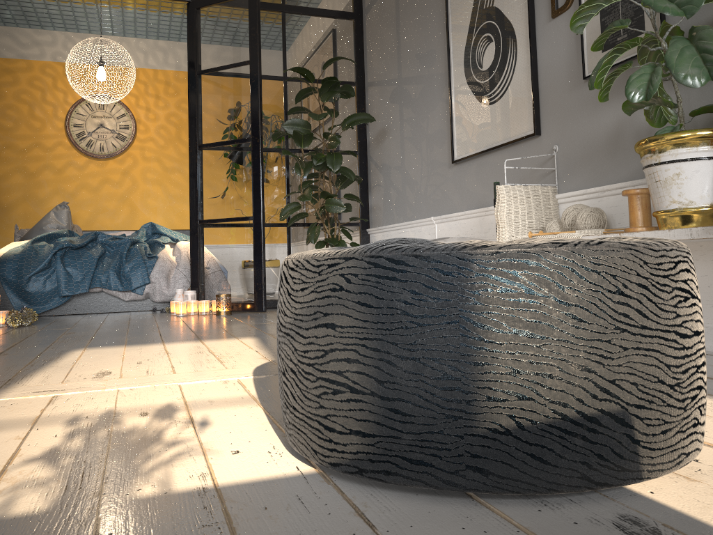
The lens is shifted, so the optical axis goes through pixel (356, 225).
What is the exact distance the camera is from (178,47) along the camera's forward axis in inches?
283

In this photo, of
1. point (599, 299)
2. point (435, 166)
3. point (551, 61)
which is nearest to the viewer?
point (599, 299)

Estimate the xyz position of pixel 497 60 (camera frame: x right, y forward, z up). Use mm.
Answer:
(722, 3156, 845)

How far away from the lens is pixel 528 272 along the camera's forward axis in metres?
0.79

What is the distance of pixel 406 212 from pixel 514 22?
5.30 ft

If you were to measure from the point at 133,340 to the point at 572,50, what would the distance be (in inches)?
92.2

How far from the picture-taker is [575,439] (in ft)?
2.54

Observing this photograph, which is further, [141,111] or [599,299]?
[141,111]

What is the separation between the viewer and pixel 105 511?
31.9 inches

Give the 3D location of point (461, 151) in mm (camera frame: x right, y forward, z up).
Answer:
(601, 3508, 420)

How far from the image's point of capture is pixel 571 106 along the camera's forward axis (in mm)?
2658

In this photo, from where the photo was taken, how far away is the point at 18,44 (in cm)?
663

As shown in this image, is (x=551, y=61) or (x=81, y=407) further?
(x=551, y=61)

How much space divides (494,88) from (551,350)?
8.53 feet

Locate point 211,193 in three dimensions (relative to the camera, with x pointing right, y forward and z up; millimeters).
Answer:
(-1052, 4466, 232)

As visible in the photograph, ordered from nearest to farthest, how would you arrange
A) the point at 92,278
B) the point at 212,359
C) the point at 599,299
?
1. the point at 599,299
2. the point at 212,359
3. the point at 92,278

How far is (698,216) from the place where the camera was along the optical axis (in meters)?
1.75

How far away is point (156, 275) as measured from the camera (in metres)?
4.74

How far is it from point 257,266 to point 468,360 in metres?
3.56

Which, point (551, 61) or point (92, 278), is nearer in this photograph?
point (551, 61)

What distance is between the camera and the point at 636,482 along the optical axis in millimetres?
803

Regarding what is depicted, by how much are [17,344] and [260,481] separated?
7.75 feet

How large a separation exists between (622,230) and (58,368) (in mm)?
2102
